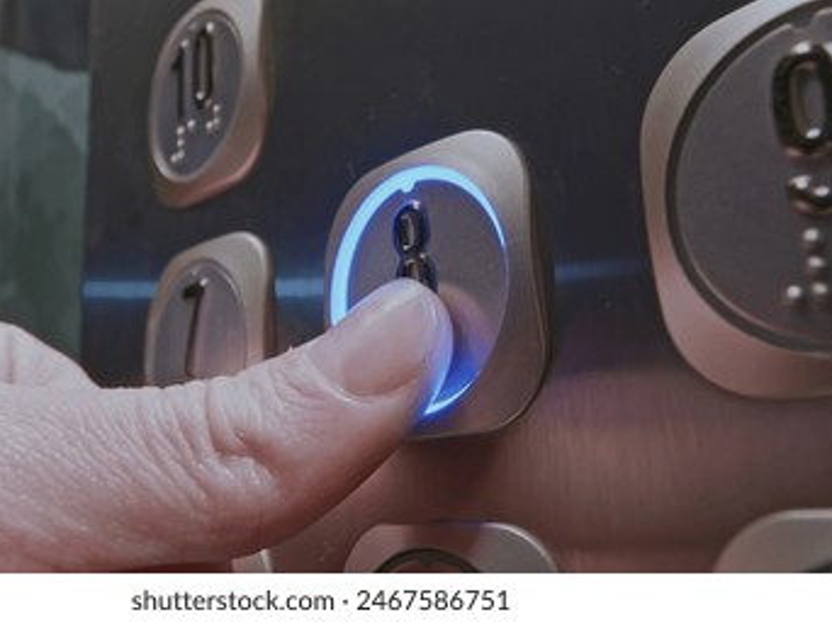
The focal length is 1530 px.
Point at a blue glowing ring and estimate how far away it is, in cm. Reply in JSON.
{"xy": [358, 232], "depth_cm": 23.4}
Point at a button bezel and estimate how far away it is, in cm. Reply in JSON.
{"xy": [519, 287], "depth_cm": 20.7}
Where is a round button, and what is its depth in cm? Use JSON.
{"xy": [419, 253], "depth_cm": 22.2}
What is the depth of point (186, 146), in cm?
27.9
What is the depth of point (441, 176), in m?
0.221
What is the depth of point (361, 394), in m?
0.211
